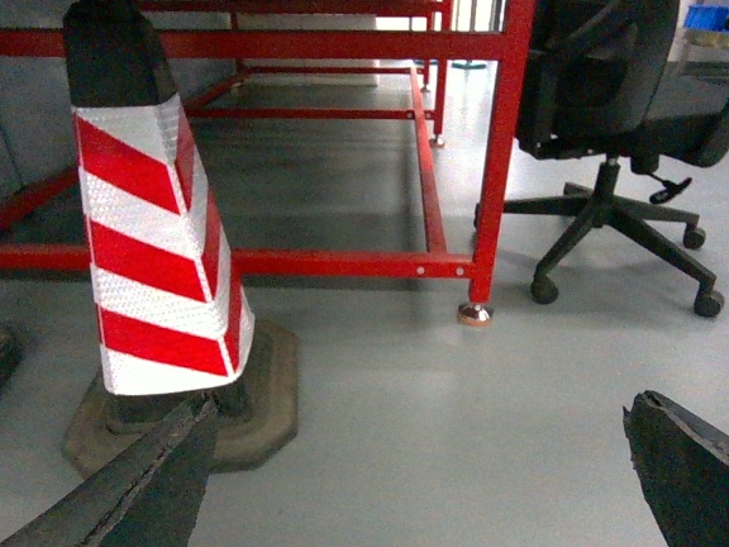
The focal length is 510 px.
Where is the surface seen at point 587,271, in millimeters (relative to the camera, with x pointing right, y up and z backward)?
(584, 5, -1313)

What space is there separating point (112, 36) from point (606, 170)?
1.13 metres

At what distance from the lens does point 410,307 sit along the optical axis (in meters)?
1.18

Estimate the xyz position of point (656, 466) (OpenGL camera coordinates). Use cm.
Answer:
(5.1, -3.4, -8.7)

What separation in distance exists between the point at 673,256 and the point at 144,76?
1146 millimetres

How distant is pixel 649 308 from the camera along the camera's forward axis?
3.816ft

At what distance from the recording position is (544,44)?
1159mm

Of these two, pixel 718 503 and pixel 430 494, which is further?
pixel 430 494

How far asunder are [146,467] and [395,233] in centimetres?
145.8

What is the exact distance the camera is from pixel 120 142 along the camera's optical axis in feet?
2.12

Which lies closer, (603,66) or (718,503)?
(718,503)

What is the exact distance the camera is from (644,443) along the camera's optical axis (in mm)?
91

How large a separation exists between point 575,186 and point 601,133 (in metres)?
0.57

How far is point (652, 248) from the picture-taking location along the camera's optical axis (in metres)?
1.21

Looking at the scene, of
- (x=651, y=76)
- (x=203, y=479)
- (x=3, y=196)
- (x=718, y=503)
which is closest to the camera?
(x=718, y=503)

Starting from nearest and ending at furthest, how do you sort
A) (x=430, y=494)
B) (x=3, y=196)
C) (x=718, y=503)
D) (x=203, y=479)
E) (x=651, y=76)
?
(x=718, y=503), (x=203, y=479), (x=430, y=494), (x=651, y=76), (x=3, y=196)

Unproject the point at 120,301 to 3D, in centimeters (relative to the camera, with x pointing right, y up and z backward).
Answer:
(-34.6, -4.1, -72.3)

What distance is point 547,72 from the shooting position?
1.06 m

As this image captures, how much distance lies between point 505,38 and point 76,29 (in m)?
0.61

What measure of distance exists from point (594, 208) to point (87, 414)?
1193 millimetres

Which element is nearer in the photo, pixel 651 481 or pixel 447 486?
pixel 651 481

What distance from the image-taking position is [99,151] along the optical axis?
64.6cm

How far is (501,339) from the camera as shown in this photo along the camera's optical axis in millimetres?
1062
